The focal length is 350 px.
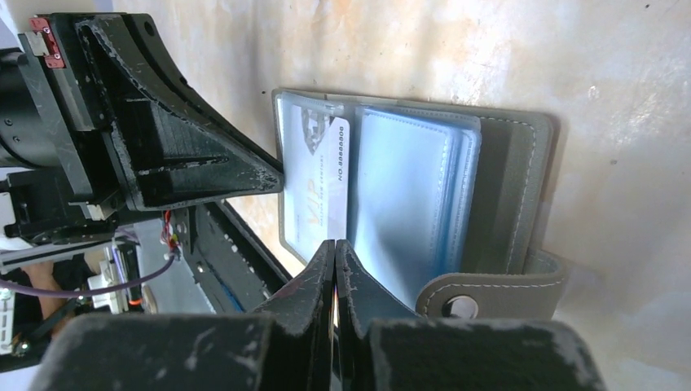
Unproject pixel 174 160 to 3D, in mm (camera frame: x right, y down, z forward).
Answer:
(-97, -21, 199)

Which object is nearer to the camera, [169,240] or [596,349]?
[596,349]

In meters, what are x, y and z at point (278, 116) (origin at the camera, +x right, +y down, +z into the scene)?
(-0.040, -0.048, 0.208)

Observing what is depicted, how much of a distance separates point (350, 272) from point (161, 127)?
5.72 inches

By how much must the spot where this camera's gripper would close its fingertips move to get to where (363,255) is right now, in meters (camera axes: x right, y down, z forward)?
(0.012, 0.005, 0.008)

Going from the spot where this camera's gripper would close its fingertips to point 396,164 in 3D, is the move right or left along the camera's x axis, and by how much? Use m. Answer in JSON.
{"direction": "right", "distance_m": 0.022}

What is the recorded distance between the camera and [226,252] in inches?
13.48

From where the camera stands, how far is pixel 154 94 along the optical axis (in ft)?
0.57

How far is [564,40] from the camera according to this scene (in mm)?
96

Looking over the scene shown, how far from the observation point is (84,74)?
0.540 feet

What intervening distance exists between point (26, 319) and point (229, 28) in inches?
56.72

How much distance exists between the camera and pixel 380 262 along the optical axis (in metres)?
0.15

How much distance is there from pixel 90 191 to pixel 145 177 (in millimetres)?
26

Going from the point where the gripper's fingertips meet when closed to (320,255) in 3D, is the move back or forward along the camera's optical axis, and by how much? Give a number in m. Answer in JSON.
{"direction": "back", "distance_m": 0.028}

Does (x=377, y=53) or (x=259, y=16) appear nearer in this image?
(x=377, y=53)

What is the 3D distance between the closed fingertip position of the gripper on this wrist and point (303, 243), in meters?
0.06

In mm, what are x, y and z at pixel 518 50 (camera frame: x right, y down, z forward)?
(52, -45, 105)

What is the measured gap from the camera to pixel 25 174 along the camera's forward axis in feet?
0.69

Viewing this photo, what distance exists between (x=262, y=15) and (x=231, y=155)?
0.287 ft

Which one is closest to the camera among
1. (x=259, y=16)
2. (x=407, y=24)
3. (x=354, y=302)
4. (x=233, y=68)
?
(x=354, y=302)

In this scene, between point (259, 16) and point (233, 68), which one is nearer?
point (259, 16)

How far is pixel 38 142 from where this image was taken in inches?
7.03

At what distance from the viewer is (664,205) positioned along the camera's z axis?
86mm

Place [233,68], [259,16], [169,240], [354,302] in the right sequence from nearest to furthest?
[354,302] → [259,16] → [233,68] → [169,240]

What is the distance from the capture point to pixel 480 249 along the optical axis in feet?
0.41

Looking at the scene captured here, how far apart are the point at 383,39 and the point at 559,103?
7.4 centimetres

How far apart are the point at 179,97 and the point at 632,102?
0.20 meters
